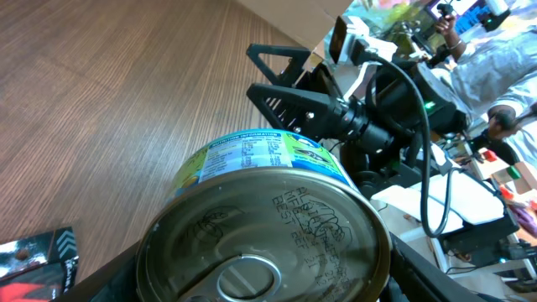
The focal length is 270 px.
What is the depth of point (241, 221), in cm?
7.4
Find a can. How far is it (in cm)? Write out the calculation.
Pixel: (282, 215)
Edges: (157, 215), (377, 214)
Apparent size = √((377 − 157)² + (215 − 214)²) = 220 px
Physical size ≈ 5.8 cm
Depth = focal length × physical size ÷ apparent size = 270 × 5.8 ÷ 220 = 7.1 cm
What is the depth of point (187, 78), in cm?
49.0
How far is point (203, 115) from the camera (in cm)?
46.9
